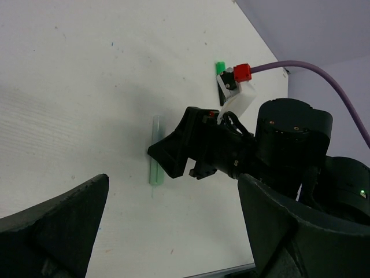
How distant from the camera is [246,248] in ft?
1.951

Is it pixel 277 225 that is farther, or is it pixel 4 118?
pixel 4 118

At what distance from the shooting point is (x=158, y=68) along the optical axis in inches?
15.87

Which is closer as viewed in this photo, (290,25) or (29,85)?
(29,85)

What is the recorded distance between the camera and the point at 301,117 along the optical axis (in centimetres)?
21.3

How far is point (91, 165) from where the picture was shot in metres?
0.305

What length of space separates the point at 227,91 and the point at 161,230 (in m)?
0.259

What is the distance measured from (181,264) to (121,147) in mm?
250

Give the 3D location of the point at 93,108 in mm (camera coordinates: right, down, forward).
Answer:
(-132, -44, 311)

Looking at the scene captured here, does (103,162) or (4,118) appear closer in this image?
(4,118)

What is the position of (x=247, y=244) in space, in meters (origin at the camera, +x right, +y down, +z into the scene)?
(0.157, 0.277, 0.601)

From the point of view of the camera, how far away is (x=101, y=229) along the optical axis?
0.310m

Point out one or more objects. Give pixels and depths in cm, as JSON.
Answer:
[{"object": "marker", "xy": [157, 175], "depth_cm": 37.6}]

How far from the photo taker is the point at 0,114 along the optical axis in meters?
0.237

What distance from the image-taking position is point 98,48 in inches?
12.60

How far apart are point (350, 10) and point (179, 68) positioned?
56.4cm

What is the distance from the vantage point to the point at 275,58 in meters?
0.825

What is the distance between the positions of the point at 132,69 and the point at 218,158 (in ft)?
0.659
